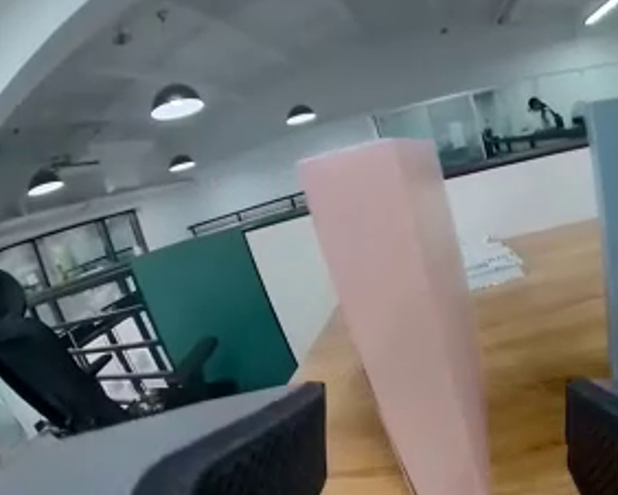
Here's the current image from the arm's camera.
From the camera's point of view, is point <222, 390> or the pink box at <402, 323> farther away? Reply in plain English.
The more distant is point <222, 390>.
Which sits further from the lens, point <491, 371> or point <237, 31>? Reply in plain English.
Point <237, 31> is the more distant one.
Point <191, 274> closer than point <200, 62>? Write 1 for yes and 0 for no.
1
what depth is point <264, 53> at
In feet, please. Reply in plain English.
Estimated at 17.2 feet.
Determine the distance from the pink box at <402, 323> to point <222, 390>. In feet, please. Reply in plain English.
My estimate is 4.2 feet.
Distance of point <579, 266> from the lens in feet? Reply in plain English.
Point <579, 266> sits about 1.8 feet away.
